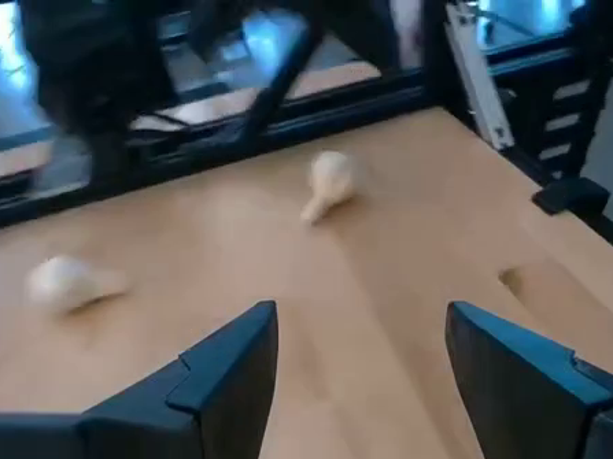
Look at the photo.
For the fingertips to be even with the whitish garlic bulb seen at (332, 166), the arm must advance 11.0 inches.
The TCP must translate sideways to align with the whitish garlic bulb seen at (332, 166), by 0.2 inches to the left.
